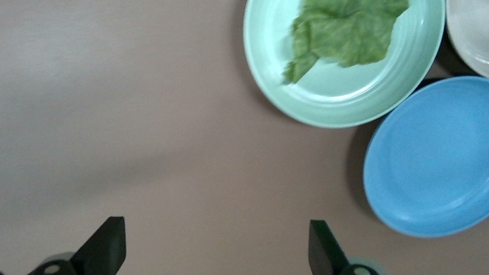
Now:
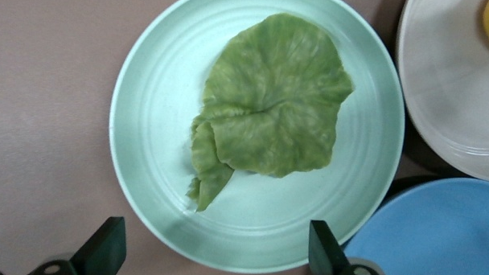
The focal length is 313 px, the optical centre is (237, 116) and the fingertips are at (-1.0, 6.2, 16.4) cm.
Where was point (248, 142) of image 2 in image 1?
[332, 37]
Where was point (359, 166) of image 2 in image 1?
[403, 64]
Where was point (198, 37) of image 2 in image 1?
out of view
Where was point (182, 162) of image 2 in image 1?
[282, 50]
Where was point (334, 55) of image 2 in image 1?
out of view
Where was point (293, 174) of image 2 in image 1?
[356, 66]
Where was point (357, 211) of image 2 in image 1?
[396, 96]
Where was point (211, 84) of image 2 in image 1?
out of view
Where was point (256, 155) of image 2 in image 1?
[336, 47]
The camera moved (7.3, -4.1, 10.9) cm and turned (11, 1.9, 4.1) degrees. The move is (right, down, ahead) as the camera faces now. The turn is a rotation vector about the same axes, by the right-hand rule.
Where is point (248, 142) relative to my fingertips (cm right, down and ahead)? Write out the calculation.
In image 1: (332, 37)
Lens distortion: small
Corrected for the turn = (332, 37) rotated by (-11, -1.9, -4.1) degrees = (315, 93)
Parallax in x = 315 − 248 = 67 px
Pixels from centre = 315 − 237 = 78 px
Depth = (focal length × move right − pixels from centre × move ahead) / parallax = (313 × 7.3 − 78 × 10.9) / 67 = (2284.9 − 850.2) / 67 = 1434.7 / 67 = 21.4 cm
Right of the camera = (x − centre x) × depth / focal length = (248 − 237) × 21.4 / 313 = 0.8 cm
Down from the camera = (y − centre y) × depth / focal length = (142 − 116) × 21.4 / 313 = 1.8 cm
From the fingertips = (right, down, depth) − fingertips = (0.8, 1.8, 21.4) − (-1.0, 6.2, 16.4) = (1.8, -4.4, 5.0) cm
Between the fingers? no
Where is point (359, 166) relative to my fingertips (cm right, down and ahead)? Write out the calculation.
In image 1: (403, 64)
Lens distortion: small
Corrected for the turn = (403, 64) rotated by (-11, -1.9, -4.1) degrees = (385, 114)
Parallax in y = 114 − 166 = -52 px
Pixels from centre = 114 − 116 = -2 px
Depth = (focal length × move down − pixels from centre × move ahead) / parallax = (313 × (-4.1) − (-2) × 10.9) / (-52) = (-1283.3 − (-21.8)) / (-52) = -1261.5 / (-52) = 24.3 cm
Right of the camera = (x − centre x) × depth / focal length = (359 − 237) × 24.3 / 313 = 9.5 cm
Down from the camera = (y − centre y) × depth / focal length = (166 − 116) × 24.3 / 313 = 3.9 cm
From the fingertips = (right, down, depth) − fingertips = (9.5, 3.9, 24.3) − (-1.0, 6.2, 16.4) = (10.5, -2.3, 7.9) cm
Between the fingers? no
